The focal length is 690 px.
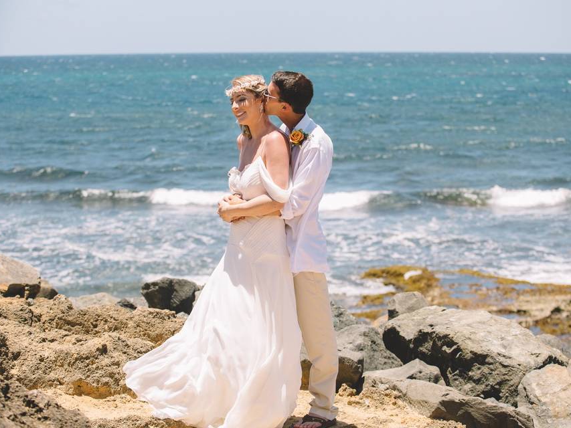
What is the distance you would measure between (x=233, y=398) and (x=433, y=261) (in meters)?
10.7

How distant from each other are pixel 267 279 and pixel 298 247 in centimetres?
30

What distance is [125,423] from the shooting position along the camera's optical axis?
4.25 metres

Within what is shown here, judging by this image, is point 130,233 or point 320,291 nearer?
point 320,291

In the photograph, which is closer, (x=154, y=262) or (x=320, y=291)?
(x=320, y=291)

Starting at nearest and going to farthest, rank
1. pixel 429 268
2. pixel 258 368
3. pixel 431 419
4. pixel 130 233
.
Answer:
pixel 258 368
pixel 431 419
pixel 429 268
pixel 130 233

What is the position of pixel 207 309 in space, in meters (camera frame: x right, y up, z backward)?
(-0.52, -0.63, -4.59)

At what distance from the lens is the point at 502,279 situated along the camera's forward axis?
1320cm

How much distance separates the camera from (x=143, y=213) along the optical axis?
749 inches

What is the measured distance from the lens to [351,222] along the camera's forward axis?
17.9m

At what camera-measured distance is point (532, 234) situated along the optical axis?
16538mm

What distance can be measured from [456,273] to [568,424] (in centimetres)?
817

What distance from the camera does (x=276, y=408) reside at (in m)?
4.34

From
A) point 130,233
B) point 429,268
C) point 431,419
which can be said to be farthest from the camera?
point 130,233

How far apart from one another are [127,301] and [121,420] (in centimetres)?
413

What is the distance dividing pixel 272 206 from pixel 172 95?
52.6 m

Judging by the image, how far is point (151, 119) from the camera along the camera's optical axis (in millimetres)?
39627

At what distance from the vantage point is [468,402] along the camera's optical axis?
5230 mm

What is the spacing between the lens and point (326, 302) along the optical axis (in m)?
4.66

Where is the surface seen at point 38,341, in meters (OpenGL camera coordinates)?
(-1.84, -0.95, -5.18)

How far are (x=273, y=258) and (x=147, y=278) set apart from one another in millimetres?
9172

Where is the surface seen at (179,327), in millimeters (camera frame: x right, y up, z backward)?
(-897, -962, -5867)

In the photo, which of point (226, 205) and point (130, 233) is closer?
point (226, 205)
